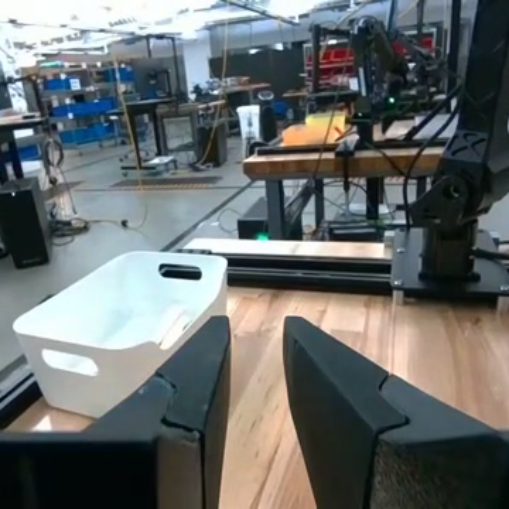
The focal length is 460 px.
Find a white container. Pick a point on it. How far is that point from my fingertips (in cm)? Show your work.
Where the fingertips would meet: pixel (261, 338), depth: about 11.0 cm
White container: pixel (105, 331), depth: about 50.9 cm
Ahead = object depth - fingertip depth = 50.9 - 11.0 = 39.9 cm
Right of the fingertips: about -13.6 cm
Down from the fingertips: about 6.2 cm
Distance = sqrt(ahead^2 + right^2 + down^2) = sqrt(39.9^2 + (-13.6)^2 + 6.2^2) = 42.6 cm
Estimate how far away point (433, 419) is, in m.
0.060
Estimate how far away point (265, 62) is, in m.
5.101
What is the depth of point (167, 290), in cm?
53.7
